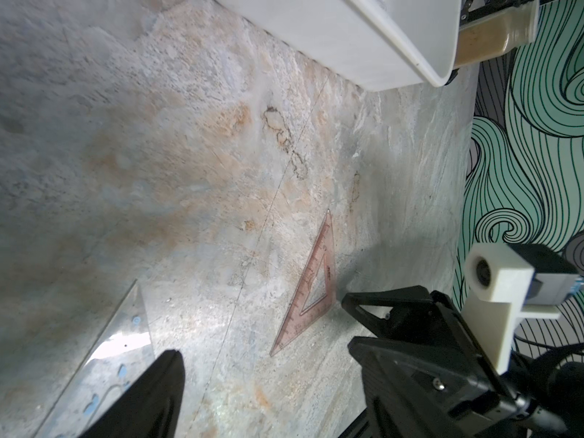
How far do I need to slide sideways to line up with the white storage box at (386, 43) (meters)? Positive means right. +0.06
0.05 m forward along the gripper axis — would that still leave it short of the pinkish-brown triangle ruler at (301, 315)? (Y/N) Y
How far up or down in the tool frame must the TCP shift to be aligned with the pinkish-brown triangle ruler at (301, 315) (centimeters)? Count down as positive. +7
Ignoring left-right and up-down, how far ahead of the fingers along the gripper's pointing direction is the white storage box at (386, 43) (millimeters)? 106
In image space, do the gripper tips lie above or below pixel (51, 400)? above
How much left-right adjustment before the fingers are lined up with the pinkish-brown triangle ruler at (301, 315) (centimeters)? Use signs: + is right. +2
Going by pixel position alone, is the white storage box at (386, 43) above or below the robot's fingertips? above
